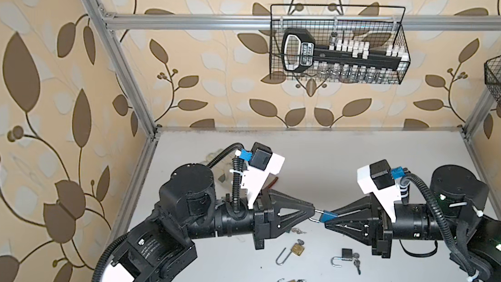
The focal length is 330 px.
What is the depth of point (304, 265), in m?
0.913
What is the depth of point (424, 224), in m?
0.499
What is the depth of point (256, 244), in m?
0.484
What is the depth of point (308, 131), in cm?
125.1
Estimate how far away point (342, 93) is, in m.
1.143
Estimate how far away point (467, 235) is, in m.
0.461
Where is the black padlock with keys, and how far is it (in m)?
(347, 254), 0.915 m
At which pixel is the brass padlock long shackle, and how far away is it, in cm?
(298, 248), 93.3 cm
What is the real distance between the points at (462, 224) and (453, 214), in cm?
2.1
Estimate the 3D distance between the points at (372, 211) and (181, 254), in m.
0.283
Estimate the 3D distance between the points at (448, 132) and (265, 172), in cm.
98.0
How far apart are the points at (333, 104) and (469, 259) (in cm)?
80.5
